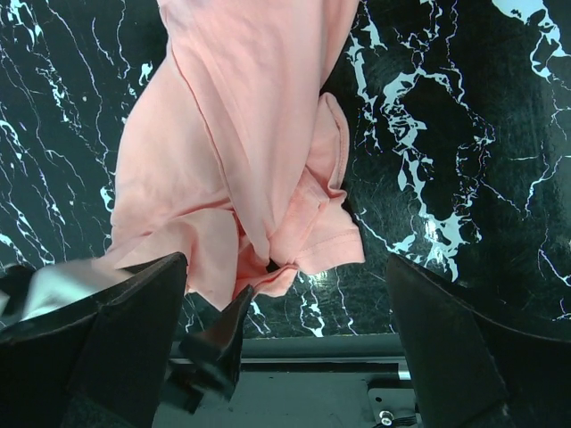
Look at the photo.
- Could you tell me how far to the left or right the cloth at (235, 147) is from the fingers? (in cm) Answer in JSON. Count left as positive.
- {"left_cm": 3.8}
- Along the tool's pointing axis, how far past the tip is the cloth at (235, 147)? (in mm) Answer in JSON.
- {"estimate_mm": 129}
